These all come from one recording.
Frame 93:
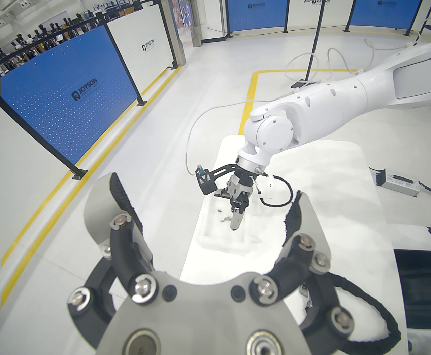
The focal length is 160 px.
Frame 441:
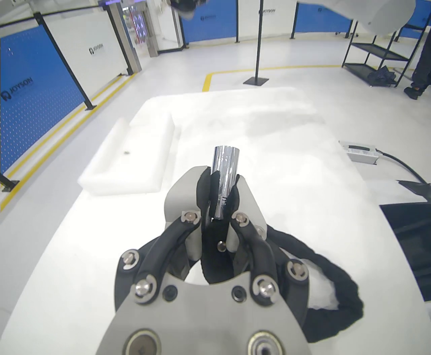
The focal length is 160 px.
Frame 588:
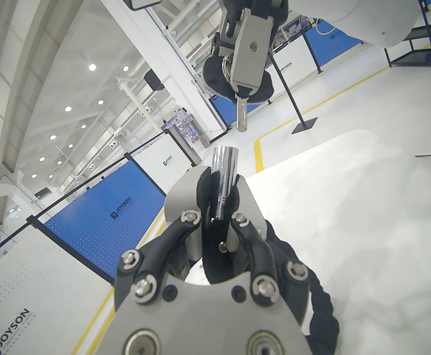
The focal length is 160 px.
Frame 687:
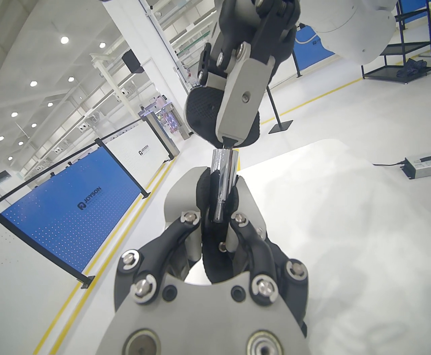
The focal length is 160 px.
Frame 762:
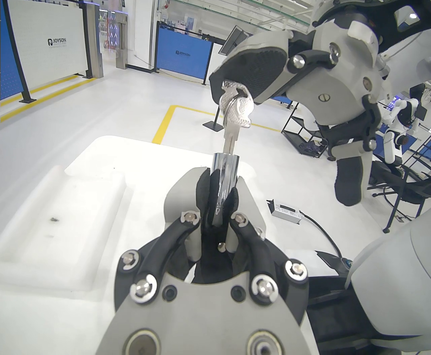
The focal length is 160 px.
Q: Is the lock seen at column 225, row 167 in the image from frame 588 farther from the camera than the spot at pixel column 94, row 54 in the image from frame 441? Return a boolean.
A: false
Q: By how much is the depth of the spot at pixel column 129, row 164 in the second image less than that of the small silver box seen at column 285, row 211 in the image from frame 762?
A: 3.2 ft
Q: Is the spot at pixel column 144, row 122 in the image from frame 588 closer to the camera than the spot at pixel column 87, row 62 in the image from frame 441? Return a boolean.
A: false
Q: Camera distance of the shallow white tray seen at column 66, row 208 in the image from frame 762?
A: 1.1 ft
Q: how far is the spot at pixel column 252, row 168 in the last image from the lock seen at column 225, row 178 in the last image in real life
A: 1.9 ft
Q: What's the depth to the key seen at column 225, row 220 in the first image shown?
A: 1.8 ft
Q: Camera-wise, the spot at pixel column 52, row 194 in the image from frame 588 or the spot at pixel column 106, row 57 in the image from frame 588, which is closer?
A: the spot at pixel column 106, row 57 in the image from frame 588
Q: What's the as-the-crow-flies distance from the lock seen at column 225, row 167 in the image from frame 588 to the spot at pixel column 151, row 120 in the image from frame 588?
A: 19.8 ft
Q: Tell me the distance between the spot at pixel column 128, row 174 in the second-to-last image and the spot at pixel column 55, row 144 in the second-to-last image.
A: 16.6 ft
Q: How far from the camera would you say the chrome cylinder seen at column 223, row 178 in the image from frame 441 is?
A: 0.4 ft
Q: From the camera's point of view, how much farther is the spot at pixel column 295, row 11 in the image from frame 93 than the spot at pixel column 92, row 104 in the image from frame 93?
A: 5.1 ft
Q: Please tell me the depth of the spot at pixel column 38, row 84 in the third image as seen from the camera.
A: 12.5 ft
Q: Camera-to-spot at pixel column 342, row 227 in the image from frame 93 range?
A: 1.6 ft
